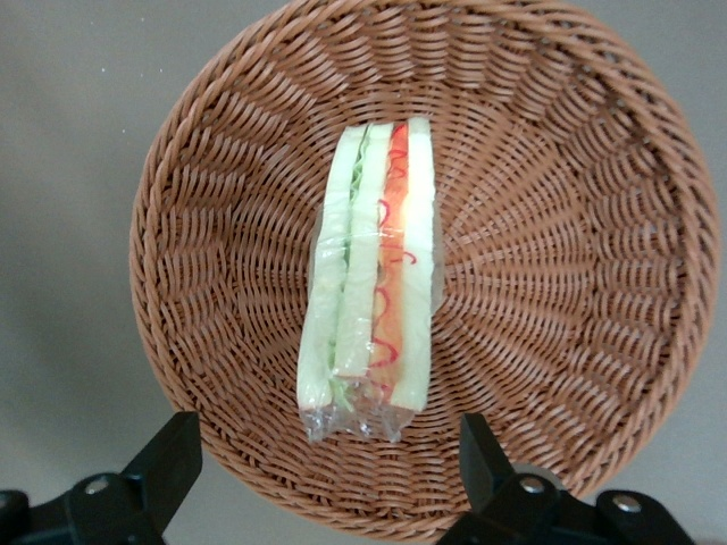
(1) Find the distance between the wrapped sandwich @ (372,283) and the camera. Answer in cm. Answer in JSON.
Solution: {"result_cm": 17.3}
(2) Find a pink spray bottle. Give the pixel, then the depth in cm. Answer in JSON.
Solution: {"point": null, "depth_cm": null}
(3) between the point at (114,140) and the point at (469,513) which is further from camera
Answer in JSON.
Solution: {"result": "point at (114,140)"}
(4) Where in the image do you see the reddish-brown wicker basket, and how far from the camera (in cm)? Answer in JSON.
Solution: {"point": [591, 206], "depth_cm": 24.5}
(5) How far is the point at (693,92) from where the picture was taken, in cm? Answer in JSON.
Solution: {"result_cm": 24.4}
